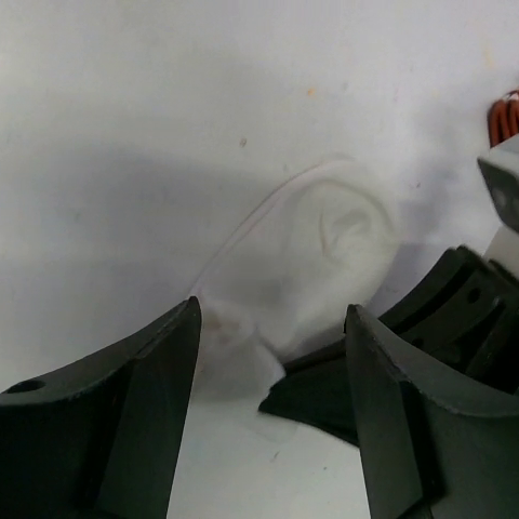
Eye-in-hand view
[request] Where does the plain white fabric sock at (314, 253) sit, left or right, with respect to the gripper?
[reply] right
[request] What distance is the plain white fabric sock at (314, 253) from the camera at? No need to be exact. Spell it out.
[reply] two hundred twenty-eight millimetres
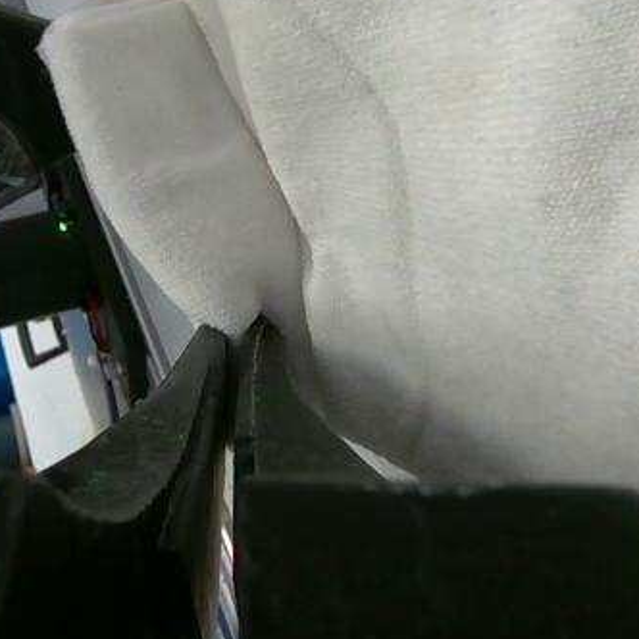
[request] Where does the plain white fabric sock at (511, 124) sit, left or right, with respect to the gripper?
[reply] right
[request] What distance is the plain white fabric sock at (511, 124) from the camera at? No need to be exact. Spell it out.
[reply] eighty-two millimetres
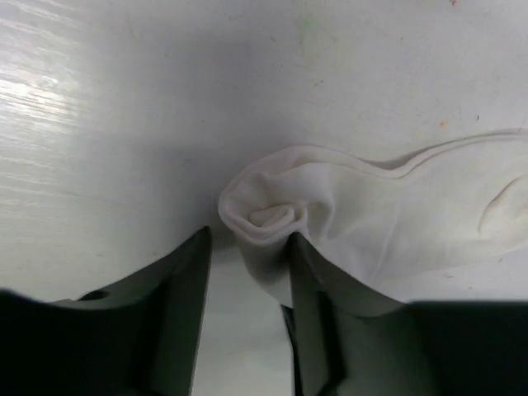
[request] Where does the plain white fabric sock at (448, 209) sit, left or right, with respect to the gripper?
[reply] right
[request] What distance is the plain white fabric sock at (448, 209) from the camera at? No need to be exact. Spell it out.
[reply] one hundred ninety-five millimetres
